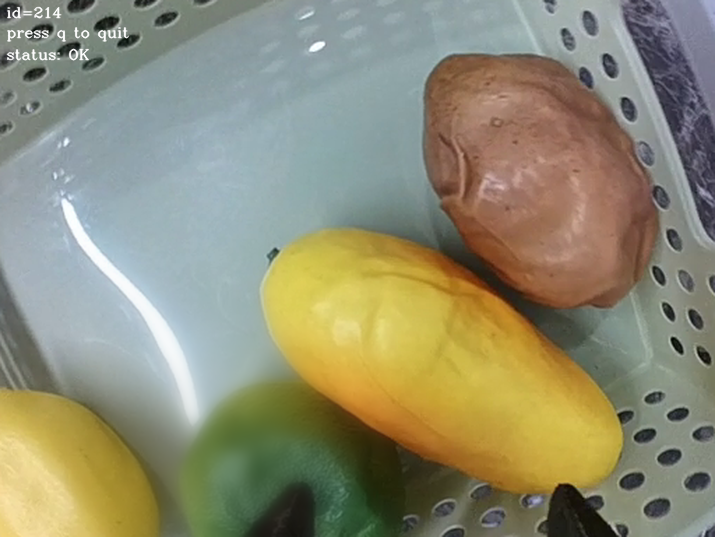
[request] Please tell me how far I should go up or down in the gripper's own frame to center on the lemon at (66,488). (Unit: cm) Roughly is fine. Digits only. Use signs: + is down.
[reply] 3
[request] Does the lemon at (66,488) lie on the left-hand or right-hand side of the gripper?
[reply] left
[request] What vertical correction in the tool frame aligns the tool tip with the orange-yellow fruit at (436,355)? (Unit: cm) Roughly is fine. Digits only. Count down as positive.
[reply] -2
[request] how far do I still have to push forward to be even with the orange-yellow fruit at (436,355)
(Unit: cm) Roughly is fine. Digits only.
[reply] 3
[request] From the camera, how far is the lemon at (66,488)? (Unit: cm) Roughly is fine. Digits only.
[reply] 11
